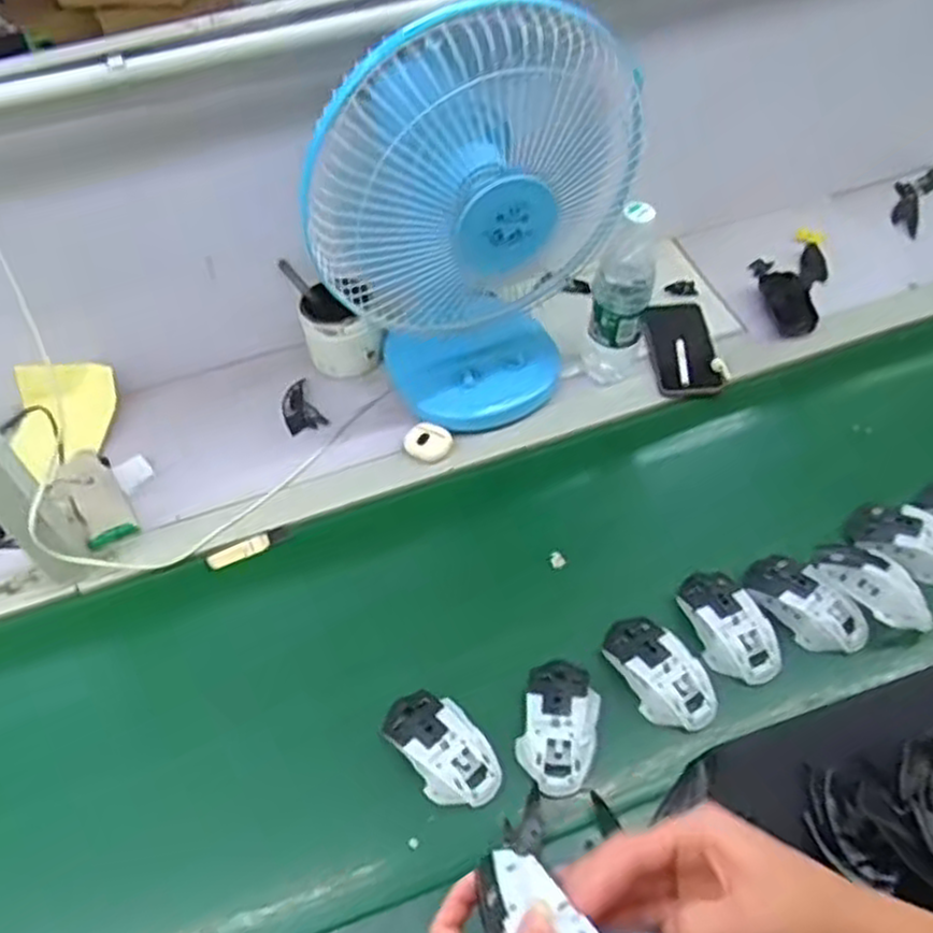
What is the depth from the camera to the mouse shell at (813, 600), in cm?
77.6
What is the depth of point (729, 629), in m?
0.748
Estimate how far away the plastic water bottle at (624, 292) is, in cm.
90.9
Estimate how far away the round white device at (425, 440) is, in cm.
93.4
